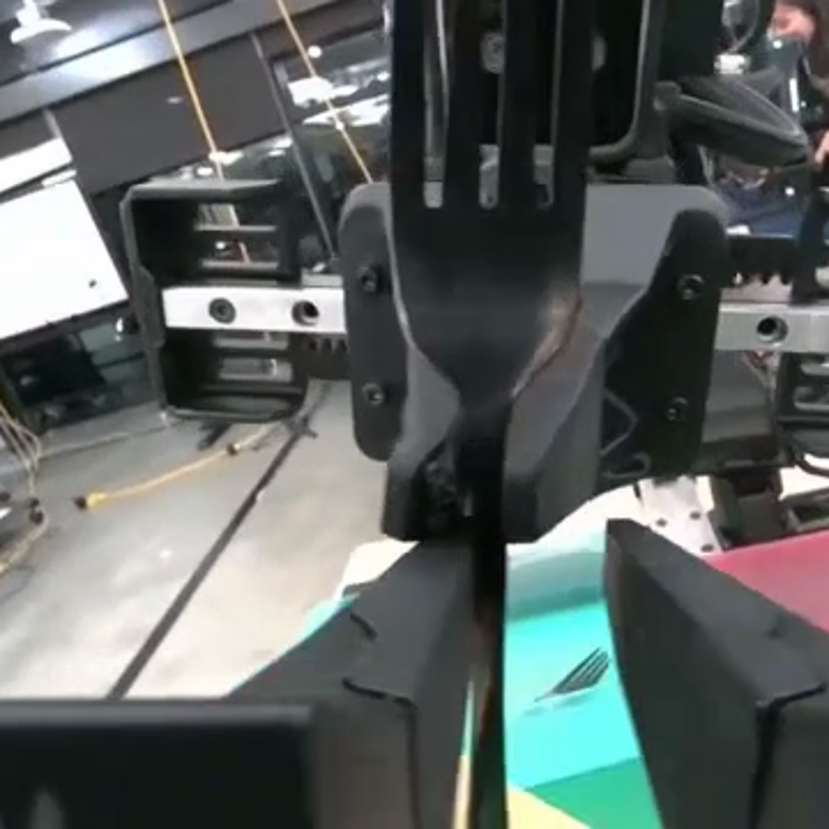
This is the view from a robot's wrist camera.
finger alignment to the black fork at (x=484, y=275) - Left: 0.3 inches and up: 1.5 inches
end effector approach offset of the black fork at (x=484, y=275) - 0.5 inches
